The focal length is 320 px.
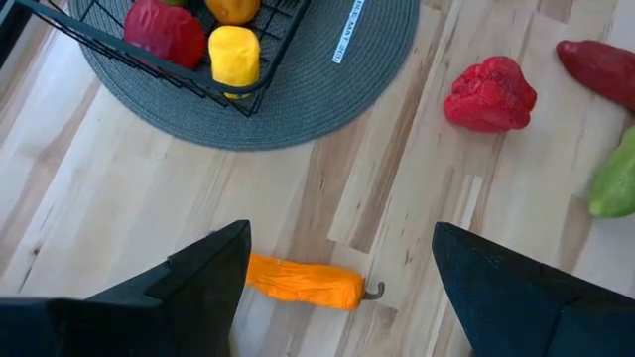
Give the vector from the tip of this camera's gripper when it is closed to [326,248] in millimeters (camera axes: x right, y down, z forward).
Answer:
(-3, 45, 199)

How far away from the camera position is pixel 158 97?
1.043 ft

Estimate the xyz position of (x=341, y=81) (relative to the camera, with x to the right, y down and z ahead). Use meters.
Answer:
(0.023, -0.103, 0.331)

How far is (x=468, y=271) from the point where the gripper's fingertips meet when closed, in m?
0.04

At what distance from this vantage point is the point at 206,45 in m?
0.32

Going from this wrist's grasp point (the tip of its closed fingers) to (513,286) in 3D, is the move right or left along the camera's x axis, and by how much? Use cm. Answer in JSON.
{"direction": "right", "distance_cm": 3.3}

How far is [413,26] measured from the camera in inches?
13.56

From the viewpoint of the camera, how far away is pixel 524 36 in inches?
13.85

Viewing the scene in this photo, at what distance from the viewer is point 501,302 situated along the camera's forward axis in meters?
0.07

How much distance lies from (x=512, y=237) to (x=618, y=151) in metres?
0.14

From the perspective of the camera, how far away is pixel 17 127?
0.31 m

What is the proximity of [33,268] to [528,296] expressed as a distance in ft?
1.25

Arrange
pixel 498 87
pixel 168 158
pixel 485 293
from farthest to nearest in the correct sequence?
1. pixel 168 158
2. pixel 498 87
3. pixel 485 293

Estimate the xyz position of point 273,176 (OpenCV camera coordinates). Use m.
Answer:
(-0.045, -0.006, 0.315)

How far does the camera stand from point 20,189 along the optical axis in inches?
11.77

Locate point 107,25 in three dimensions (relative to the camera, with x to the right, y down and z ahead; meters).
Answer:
(-0.217, -0.160, 0.325)

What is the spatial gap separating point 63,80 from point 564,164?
51.8 centimetres

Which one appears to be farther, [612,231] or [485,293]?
[612,231]

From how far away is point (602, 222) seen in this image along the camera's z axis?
32.8 cm

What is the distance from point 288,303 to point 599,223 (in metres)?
0.33

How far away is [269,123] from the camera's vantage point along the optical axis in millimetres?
321

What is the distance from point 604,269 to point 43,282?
0.54 metres

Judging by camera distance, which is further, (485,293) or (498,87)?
(498,87)

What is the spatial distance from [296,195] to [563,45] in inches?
13.00

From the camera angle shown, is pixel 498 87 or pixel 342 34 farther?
pixel 342 34

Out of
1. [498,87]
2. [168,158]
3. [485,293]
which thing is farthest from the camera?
[168,158]

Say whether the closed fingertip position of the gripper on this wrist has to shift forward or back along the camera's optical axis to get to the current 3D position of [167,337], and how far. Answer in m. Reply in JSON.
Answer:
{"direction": "back", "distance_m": 0.053}
